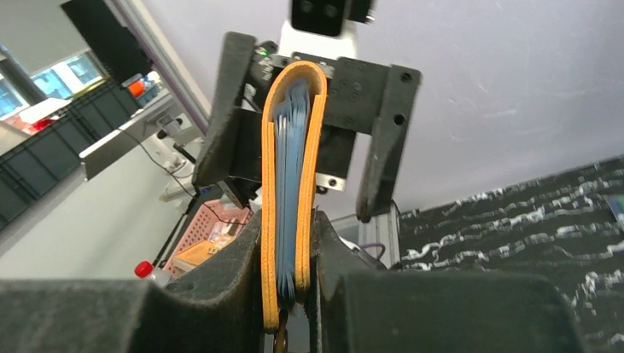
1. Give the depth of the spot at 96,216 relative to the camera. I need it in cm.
It's roughly 234 cm from the lens.
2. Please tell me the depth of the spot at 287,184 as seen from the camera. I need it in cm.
11 cm or so.
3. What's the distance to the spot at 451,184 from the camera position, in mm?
About 824 mm.
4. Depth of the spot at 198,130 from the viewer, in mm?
Somewhere near 786 mm.
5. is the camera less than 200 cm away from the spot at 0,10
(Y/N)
N
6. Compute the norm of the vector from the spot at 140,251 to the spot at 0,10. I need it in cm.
197 cm
